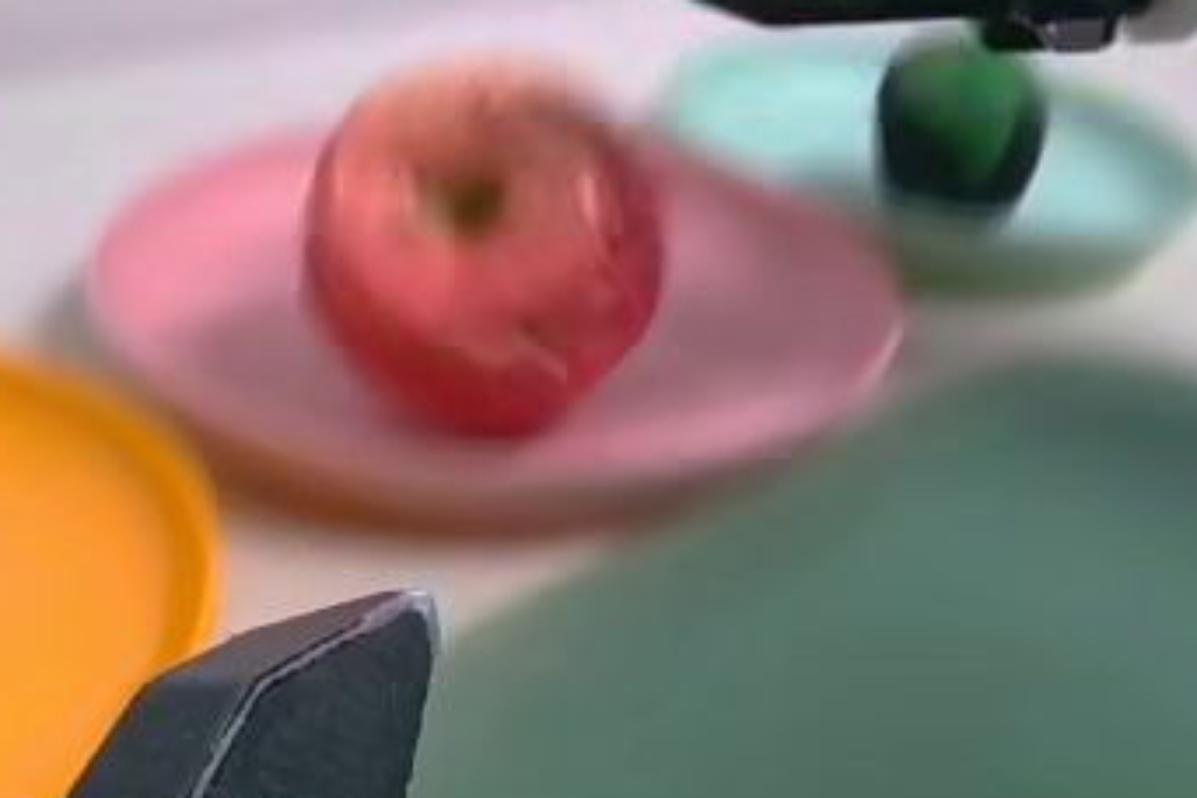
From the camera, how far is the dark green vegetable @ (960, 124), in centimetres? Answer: 43.4 centimetres
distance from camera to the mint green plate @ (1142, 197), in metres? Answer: 0.491 metres
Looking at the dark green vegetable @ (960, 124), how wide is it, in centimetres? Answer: 5.4 centimetres
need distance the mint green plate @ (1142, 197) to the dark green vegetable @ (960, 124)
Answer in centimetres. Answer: 9.3 centimetres
